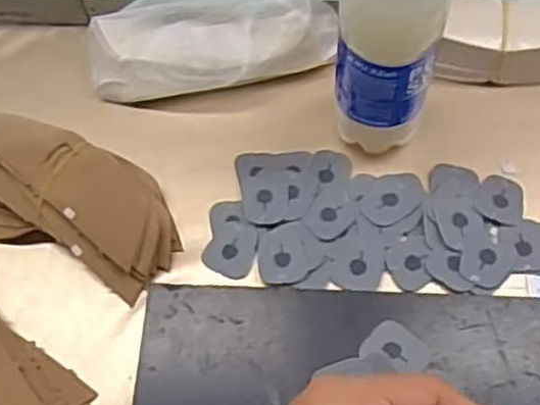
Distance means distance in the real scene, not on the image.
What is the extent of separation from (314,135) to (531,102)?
0.166 m

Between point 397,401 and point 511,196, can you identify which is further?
point 511,196

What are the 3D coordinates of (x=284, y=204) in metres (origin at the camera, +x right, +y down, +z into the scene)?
(0.010, 0.002, 0.504)

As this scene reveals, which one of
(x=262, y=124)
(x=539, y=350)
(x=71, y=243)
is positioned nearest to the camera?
(x=539, y=350)

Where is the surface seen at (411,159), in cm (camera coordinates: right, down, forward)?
(10.2, -3.1, 51.7)

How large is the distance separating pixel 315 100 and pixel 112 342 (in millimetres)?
233

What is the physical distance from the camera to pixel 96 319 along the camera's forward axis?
0.475 metres

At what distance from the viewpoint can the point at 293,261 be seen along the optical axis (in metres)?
0.486

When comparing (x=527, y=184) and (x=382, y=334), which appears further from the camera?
(x=527, y=184)

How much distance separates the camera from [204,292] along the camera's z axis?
46.2 centimetres

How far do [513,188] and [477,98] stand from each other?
0.257 ft

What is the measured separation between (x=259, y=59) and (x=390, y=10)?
143 millimetres

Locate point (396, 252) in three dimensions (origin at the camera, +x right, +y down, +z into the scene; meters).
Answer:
(0.086, 0.034, 0.486)

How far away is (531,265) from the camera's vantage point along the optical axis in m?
0.480

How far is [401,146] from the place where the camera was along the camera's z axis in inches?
20.53

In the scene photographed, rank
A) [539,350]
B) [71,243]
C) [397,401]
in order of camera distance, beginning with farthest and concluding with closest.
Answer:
1. [71,243]
2. [539,350]
3. [397,401]

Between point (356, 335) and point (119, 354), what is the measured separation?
0.155 meters

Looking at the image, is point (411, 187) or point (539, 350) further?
point (411, 187)

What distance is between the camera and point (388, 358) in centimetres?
41.9

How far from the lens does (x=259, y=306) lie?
0.453 meters

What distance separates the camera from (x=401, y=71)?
43.8cm

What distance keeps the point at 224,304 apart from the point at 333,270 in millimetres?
79

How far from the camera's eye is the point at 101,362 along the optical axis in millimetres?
462
